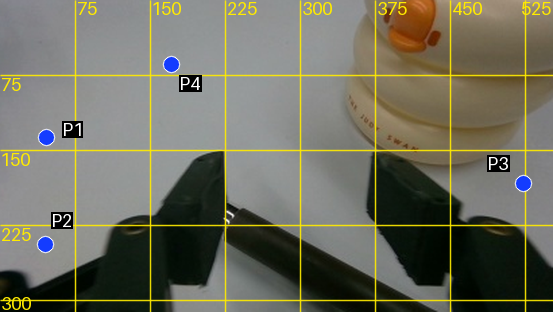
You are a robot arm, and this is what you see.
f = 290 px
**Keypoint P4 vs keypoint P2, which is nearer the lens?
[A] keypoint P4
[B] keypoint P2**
[B]

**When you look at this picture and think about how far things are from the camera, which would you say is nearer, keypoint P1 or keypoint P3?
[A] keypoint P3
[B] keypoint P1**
[A]

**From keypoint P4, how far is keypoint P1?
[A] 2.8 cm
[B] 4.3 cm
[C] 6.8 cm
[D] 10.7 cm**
[D]

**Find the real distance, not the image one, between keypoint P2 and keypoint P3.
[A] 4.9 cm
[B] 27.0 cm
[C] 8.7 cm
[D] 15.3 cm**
[B]

